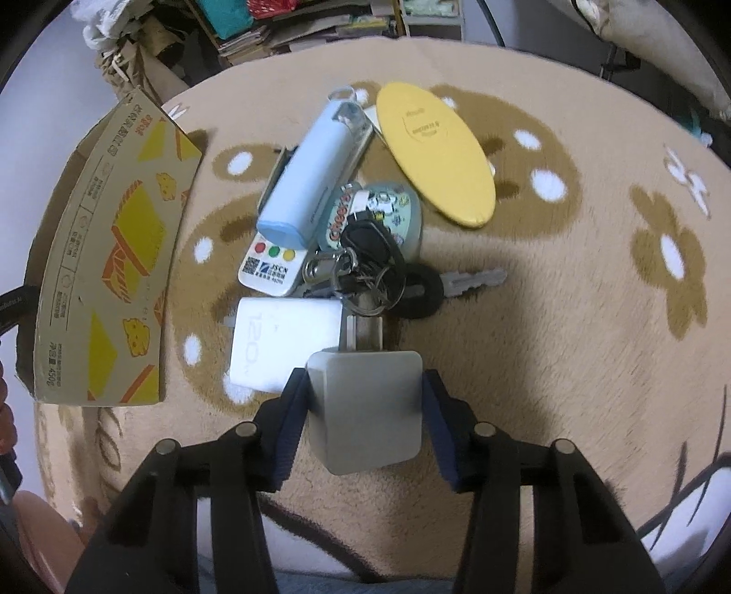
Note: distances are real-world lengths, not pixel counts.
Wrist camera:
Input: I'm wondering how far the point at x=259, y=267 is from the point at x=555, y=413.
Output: 18.4 cm.
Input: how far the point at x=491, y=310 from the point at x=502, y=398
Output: 4.5 cm.
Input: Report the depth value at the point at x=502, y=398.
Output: 12.2 cm.
